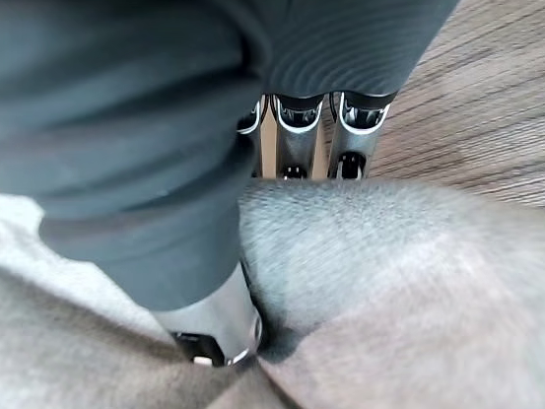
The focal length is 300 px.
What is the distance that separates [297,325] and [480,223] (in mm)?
53

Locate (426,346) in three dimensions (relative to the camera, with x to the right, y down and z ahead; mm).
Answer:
(35, 33, 69)

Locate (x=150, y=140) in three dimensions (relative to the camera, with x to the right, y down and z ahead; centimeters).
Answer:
(-2.0, -1.1, 4.9)

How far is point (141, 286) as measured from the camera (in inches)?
2.63

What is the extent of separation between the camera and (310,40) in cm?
6.6

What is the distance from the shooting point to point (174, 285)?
6.9 centimetres

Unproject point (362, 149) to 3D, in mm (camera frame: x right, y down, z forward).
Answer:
(36, -22, 120)

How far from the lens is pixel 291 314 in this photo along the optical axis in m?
0.083

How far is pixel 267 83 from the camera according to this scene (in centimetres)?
7.8

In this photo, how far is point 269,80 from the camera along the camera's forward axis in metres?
0.077

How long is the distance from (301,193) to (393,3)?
0.047 m

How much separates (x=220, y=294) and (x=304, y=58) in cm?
6.2

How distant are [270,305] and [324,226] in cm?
2.8

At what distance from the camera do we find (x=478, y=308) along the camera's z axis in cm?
6.7

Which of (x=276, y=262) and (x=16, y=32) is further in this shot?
(x=276, y=262)

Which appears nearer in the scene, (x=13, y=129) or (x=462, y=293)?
(x=13, y=129)

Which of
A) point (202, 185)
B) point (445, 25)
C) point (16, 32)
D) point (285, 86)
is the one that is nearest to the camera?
point (16, 32)

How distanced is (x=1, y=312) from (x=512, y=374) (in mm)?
117

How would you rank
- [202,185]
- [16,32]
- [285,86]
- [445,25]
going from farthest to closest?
1. [445,25]
2. [285,86]
3. [202,185]
4. [16,32]

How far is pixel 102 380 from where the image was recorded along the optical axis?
0.070 meters

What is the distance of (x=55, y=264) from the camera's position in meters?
0.080

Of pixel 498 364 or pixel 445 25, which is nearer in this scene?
pixel 498 364

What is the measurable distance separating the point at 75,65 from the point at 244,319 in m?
0.069
